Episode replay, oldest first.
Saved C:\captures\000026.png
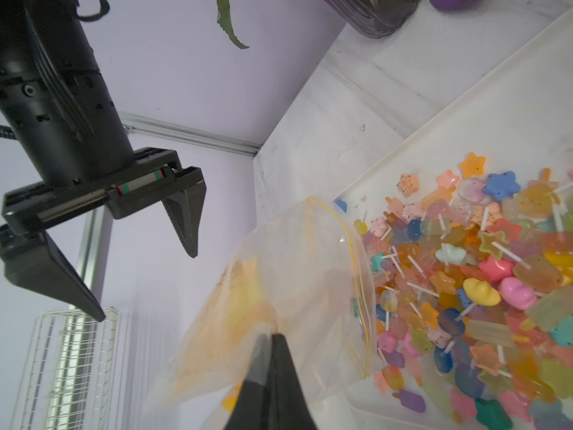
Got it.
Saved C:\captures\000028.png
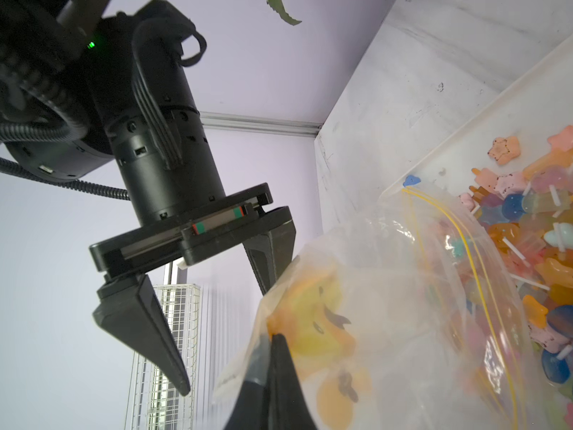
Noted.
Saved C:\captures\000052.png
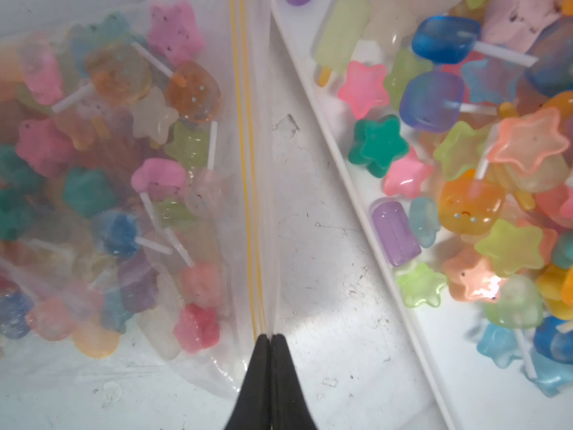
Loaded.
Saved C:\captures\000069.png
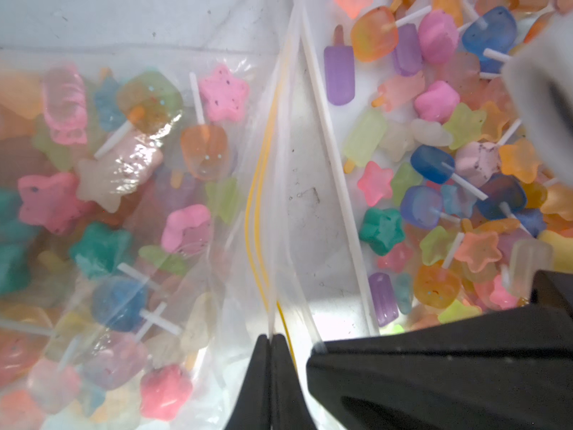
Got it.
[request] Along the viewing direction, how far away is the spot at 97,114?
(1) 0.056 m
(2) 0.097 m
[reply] 2
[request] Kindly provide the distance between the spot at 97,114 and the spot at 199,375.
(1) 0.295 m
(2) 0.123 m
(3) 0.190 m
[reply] 2
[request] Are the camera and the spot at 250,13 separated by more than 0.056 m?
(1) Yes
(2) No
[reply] 1
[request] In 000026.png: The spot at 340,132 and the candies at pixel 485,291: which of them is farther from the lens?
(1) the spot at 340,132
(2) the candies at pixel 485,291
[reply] 1
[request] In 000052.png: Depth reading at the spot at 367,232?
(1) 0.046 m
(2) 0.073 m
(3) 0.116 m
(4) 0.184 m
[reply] 3
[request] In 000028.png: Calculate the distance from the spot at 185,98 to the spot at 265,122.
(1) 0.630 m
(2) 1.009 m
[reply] 1
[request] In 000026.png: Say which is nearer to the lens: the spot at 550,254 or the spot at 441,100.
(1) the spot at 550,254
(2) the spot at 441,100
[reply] 1
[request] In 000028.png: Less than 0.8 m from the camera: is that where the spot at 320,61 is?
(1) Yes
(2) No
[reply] 1
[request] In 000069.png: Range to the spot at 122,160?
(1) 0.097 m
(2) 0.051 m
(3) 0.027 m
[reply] 1
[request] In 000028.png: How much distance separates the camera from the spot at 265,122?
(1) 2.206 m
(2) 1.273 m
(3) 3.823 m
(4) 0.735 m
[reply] 4
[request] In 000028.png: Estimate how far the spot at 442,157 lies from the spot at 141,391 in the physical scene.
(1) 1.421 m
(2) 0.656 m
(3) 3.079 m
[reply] 2
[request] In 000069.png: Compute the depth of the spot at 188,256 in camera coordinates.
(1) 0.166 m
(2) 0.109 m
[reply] 2
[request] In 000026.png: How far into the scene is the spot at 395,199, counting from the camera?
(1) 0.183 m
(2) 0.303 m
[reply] 2
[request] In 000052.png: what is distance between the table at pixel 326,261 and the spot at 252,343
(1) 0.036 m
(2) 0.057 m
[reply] 2
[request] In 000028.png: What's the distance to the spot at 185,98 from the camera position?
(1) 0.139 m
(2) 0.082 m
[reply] 1
